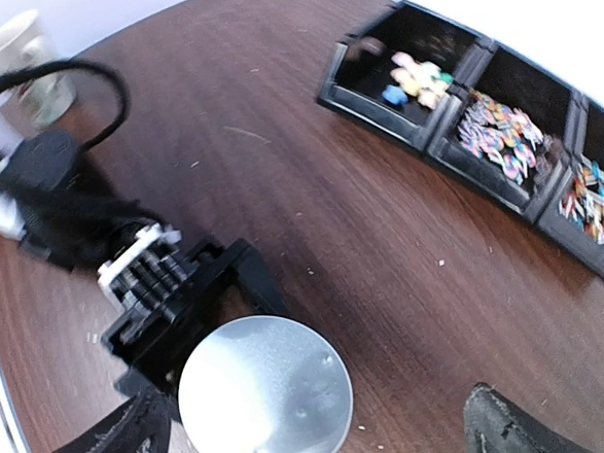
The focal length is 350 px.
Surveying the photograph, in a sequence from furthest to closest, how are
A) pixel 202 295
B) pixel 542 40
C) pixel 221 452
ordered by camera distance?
pixel 542 40
pixel 202 295
pixel 221 452

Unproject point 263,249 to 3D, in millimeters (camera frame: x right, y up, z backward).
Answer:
(-32, -19, -293)

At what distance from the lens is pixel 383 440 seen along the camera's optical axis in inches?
8.72

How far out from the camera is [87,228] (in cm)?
19.5

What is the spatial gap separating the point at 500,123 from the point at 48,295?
1.690ft

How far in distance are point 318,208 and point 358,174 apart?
0.05 metres

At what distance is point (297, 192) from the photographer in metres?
0.32

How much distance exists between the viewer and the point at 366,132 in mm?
350

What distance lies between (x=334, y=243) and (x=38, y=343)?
297 mm

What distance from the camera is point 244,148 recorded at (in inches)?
13.51

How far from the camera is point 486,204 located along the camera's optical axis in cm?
31.0

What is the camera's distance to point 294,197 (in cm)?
31.6

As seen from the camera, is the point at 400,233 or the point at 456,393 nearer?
the point at 456,393

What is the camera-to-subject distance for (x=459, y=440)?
8.52 inches

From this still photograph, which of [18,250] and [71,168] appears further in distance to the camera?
[18,250]

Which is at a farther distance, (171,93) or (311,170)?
(171,93)

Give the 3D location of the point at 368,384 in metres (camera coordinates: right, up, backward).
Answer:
(0.050, -0.119, -0.241)

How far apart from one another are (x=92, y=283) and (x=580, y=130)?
1.600 feet

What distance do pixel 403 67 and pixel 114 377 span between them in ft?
1.47

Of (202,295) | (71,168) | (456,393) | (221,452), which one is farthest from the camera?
(456,393)

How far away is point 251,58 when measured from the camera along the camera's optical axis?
16.27 inches

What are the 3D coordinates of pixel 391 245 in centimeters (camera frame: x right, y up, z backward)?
(7.7, -1.6, -29.3)

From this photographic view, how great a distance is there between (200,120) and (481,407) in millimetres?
367
